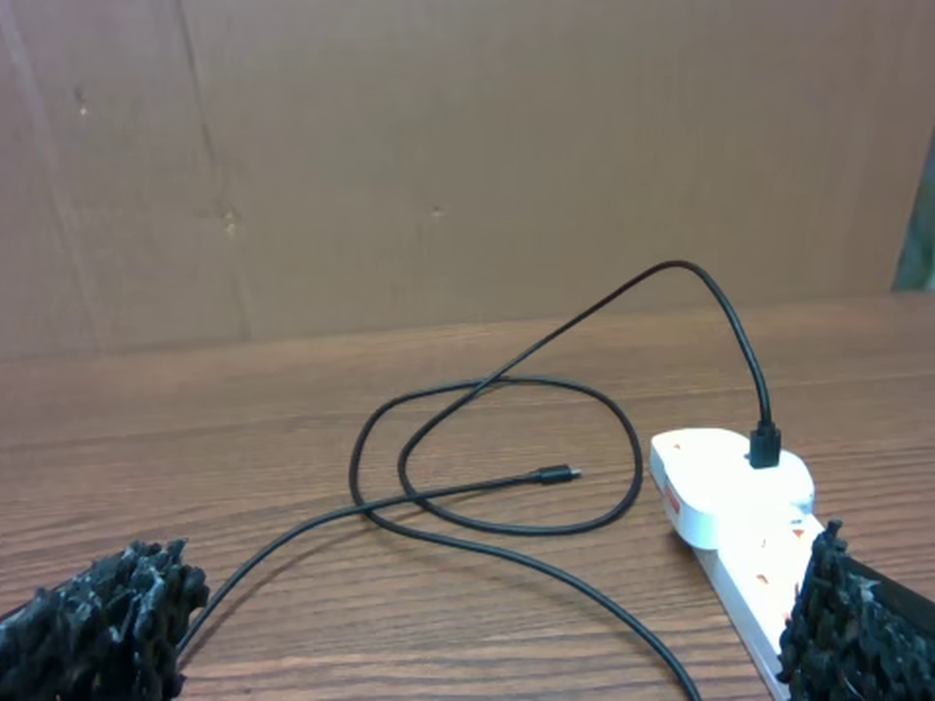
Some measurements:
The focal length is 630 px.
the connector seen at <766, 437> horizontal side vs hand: right
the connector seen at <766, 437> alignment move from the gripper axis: right 13.1 cm / down 9.6 cm
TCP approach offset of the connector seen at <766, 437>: 19.1 cm
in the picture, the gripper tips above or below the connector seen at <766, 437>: below
